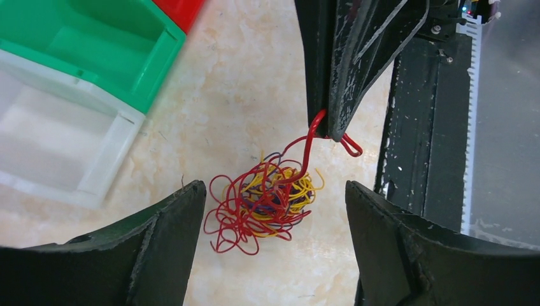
Q: If I flick the teal plastic tub @ (111, 41) sideways toward whichever left-or-right border of the image is farthest, does it go left or right?
A: right
Q: Does the teal plastic tub @ (111, 41) lie within pixel columns width / 2 to width?
A: no
Q: Would the centre of the photo get closer to the red bin @ (184, 15) if the red bin @ (184, 15) were nudged slightly leftward?
A: no
